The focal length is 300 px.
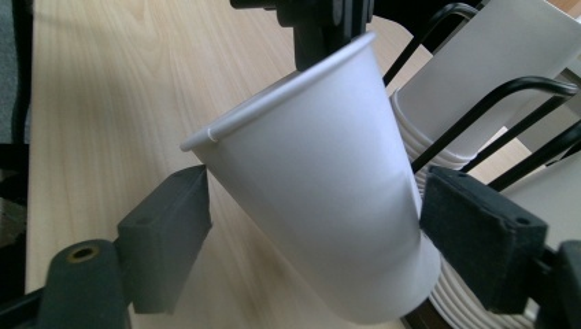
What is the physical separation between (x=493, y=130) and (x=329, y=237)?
0.530ft

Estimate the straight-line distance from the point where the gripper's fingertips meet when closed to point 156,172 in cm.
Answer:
10.7

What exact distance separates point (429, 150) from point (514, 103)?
2.10 inches

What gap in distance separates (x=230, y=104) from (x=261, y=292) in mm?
145

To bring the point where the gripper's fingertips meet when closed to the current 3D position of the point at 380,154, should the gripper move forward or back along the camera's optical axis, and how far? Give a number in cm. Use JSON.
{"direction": "back", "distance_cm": 3.1}

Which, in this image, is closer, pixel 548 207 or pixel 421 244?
pixel 421 244

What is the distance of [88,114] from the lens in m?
0.180

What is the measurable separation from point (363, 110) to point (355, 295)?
6.2 centimetres

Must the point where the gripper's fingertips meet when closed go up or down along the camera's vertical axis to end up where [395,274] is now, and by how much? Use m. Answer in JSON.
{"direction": "down", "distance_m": 0.029}

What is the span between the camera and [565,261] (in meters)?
0.056

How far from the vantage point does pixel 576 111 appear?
1192 millimetres

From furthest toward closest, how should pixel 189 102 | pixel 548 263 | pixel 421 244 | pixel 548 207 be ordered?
pixel 189 102 > pixel 548 207 > pixel 421 244 > pixel 548 263

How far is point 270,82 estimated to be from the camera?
280 millimetres

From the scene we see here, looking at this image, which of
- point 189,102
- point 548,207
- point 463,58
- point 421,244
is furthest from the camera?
point 189,102

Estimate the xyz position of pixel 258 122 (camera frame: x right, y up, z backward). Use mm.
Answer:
(-7, 9, -68)

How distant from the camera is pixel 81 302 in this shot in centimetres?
4.9

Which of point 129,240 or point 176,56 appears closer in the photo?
point 129,240

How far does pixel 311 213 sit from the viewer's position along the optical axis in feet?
0.264

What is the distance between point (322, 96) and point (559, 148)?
12.8 cm

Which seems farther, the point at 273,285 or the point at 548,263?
the point at 273,285

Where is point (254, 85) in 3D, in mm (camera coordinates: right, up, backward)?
(-32, 70, -267)

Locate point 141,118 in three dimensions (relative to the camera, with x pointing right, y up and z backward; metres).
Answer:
(-0.097, 0.030, -0.194)

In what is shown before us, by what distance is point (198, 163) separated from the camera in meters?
0.190

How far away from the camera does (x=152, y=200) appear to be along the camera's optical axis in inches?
2.90

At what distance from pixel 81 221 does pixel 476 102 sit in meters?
0.222

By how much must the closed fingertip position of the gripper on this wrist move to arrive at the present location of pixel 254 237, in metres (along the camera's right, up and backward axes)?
(-0.029, -0.036, -0.059)

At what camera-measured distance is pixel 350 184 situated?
0.255 ft
